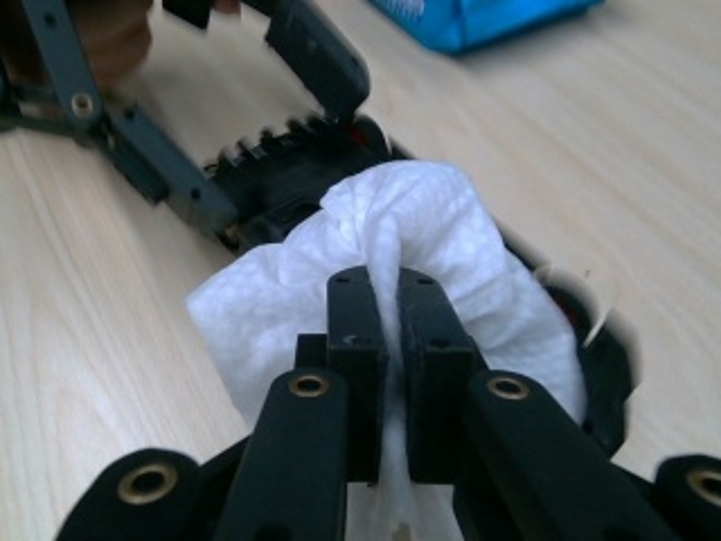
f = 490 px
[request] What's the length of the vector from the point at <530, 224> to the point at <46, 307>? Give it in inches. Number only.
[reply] 7.3
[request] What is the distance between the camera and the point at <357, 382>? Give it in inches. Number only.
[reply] 2.8
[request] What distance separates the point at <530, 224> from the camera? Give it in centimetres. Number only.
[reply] 19.8
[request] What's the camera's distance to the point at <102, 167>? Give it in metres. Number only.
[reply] 0.206
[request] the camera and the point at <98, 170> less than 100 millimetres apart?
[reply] Nope
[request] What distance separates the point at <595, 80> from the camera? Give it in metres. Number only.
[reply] 0.252
